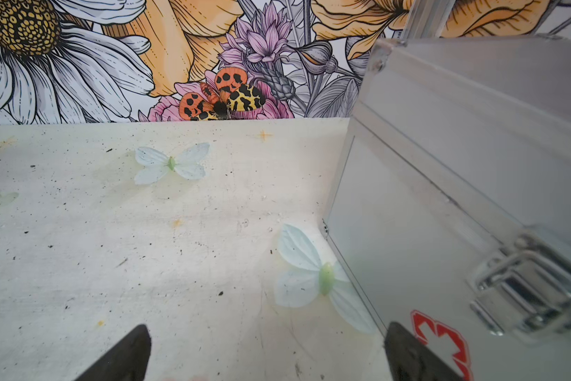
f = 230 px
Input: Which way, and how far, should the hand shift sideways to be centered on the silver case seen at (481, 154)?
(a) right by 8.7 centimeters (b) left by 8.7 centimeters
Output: a
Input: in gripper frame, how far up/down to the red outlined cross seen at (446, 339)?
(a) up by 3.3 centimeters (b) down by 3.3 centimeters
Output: b
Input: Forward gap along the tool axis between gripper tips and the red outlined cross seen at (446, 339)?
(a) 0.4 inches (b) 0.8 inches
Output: b
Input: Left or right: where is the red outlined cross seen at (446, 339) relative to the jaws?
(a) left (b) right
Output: b
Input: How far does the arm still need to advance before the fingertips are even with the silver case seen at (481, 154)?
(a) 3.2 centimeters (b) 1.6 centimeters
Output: a
